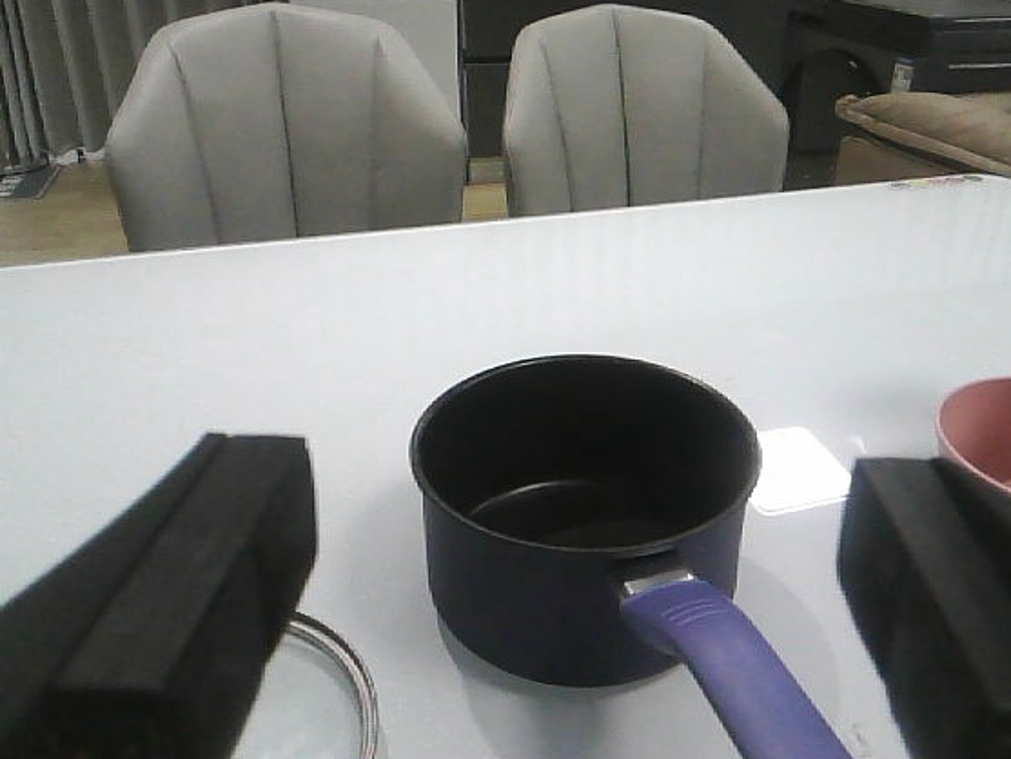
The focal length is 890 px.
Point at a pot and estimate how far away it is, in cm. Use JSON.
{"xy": [587, 482], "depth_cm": 53.2}
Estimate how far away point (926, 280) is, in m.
0.859
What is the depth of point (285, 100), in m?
1.322
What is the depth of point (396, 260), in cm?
86.8
